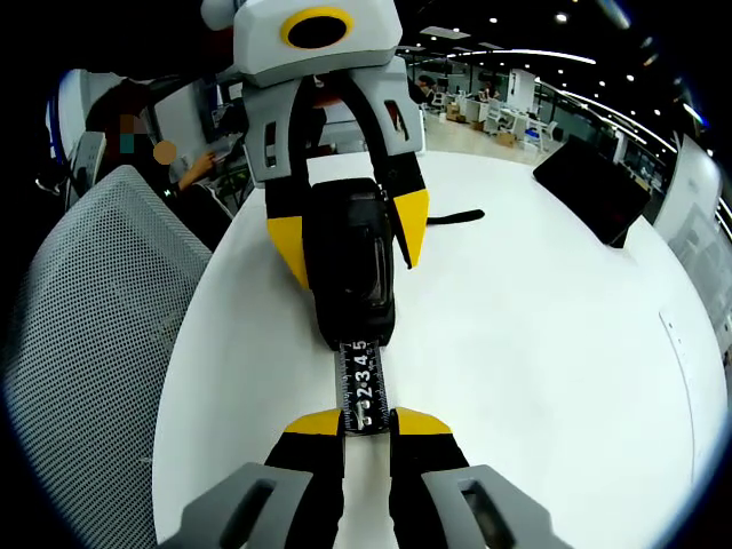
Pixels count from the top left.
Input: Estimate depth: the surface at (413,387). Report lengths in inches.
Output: The camera is 5.5 inches from the surface at (413,387).
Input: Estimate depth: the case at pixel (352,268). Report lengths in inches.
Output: The camera is 4.5 inches from the case at pixel (352,268).
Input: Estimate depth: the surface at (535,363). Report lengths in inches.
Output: The camera is 5.5 inches from the surface at (535,363).
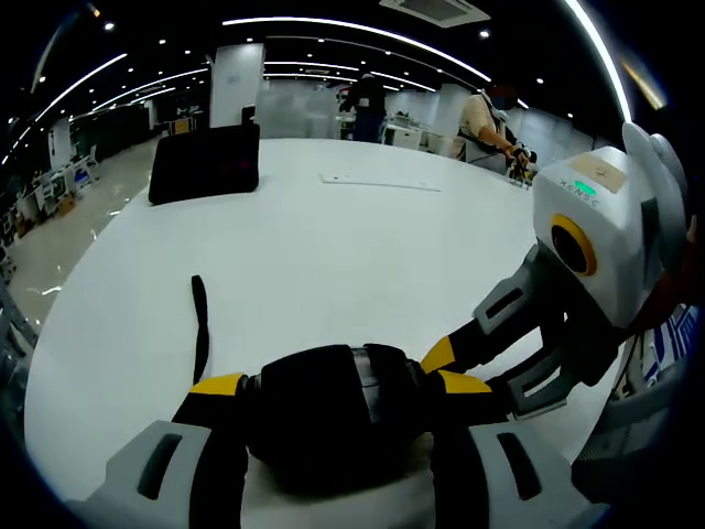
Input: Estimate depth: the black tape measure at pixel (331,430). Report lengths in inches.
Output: The camera is 2.6 inches from the black tape measure at pixel (331,430).
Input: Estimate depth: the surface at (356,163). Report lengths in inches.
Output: The camera is 24.9 inches from the surface at (356,163).
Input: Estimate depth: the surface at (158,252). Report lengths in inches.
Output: The camera is 9.0 inches from the surface at (158,252).
